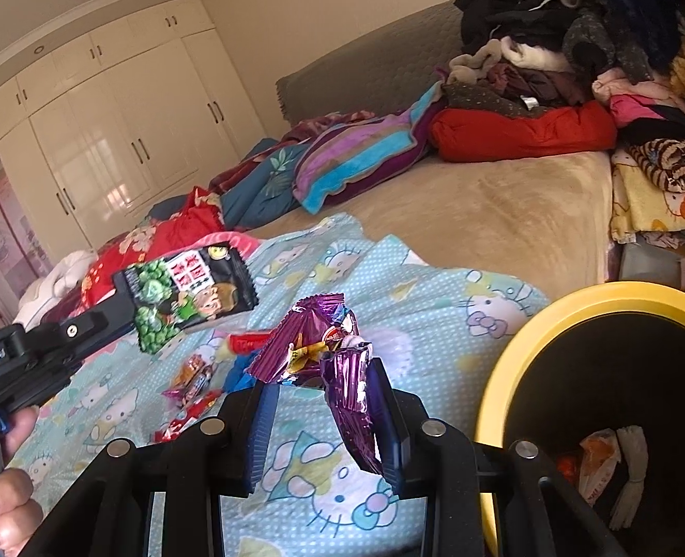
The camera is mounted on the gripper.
- depth diff the spot at pixel (154, 50) - the spot at pixel (262, 179): 101.2 cm
- cartoon-cat blanket pixel: (429, 285)
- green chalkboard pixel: Not in frame
- estimated depth of the crumpled purple wrapper: 10.8 cm
- d(the spot at pixel (415, 408), the spot at pixel (355, 307)): 28.3 cm
